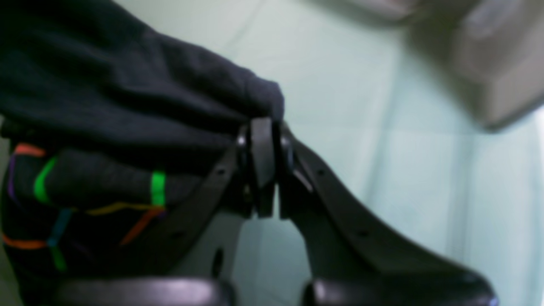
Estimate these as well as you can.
62 centimeters — is the spot at pixel (504, 85) closer than that to the camera? Reply YES or NO. Answer: YES
Who's farther from the camera here, the spot at pixel (329, 42) or the spot at pixel (352, 126)? Answer: the spot at pixel (329, 42)
Distance of the spot at pixel (501, 219) from the lens (cm)? Roughly is fine. Answer: 31 centimeters
How far does the spot at pixel (283, 261) lie from the point of view of this shot (cm)? Roughly is fine. Answer: 24 centimeters
Which one is closer to the lens, the spot at pixel (380, 31) or the spot at pixel (259, 291), in this image? Answer: the spot at pixel (259, 291)
If I drew a straight line from the spot at pixel (352, 126) to the spot at pixel (501, 219), how long would it be (cm)? Roughly is fine. Answer: 24 centimeters
